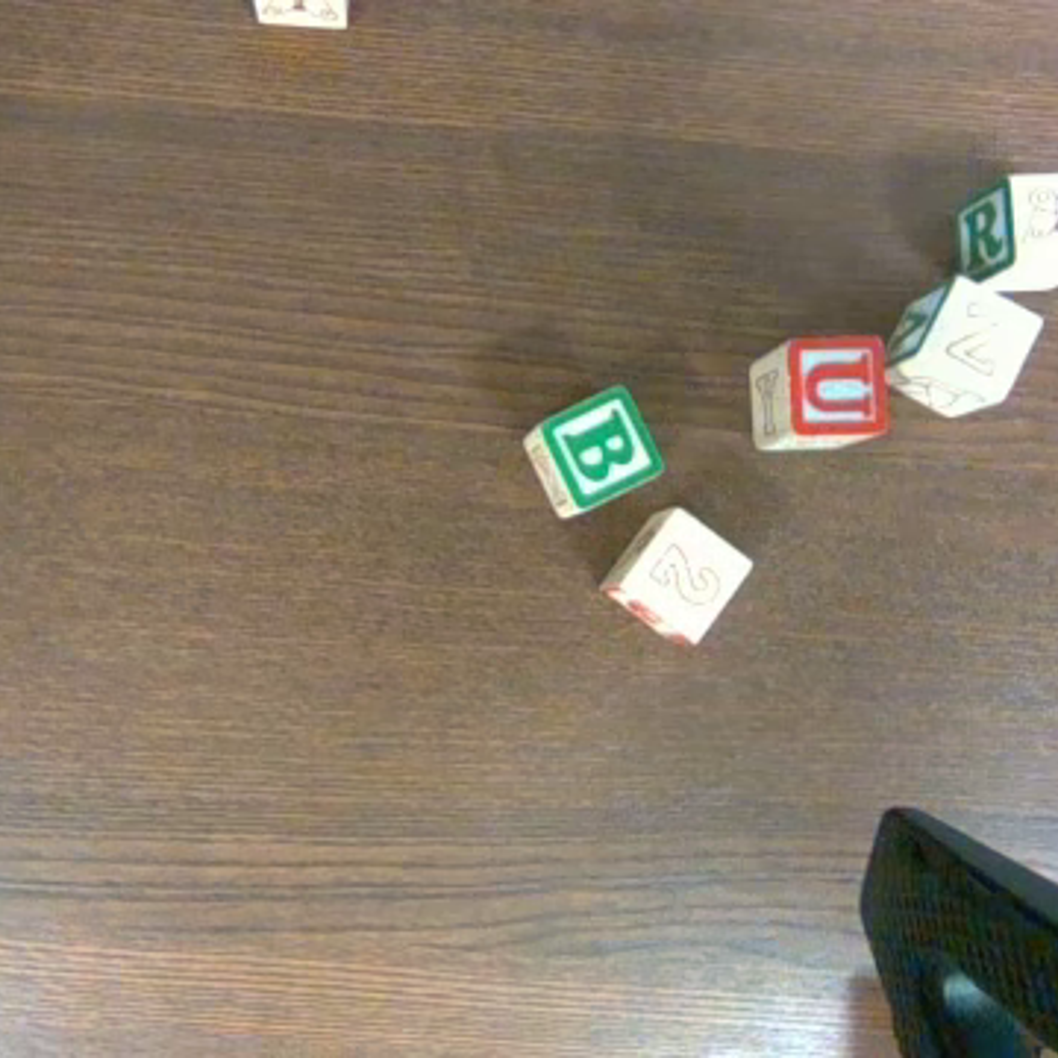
What's the actual width across the pale block at [674, 583]? (Unit: centimeters) Leave out the unit.
Answer:
3.3
Quick one: depth of the pale block at [674, 583]? (Unit: centimeters) Leave out the unit.
Answer:
28.8
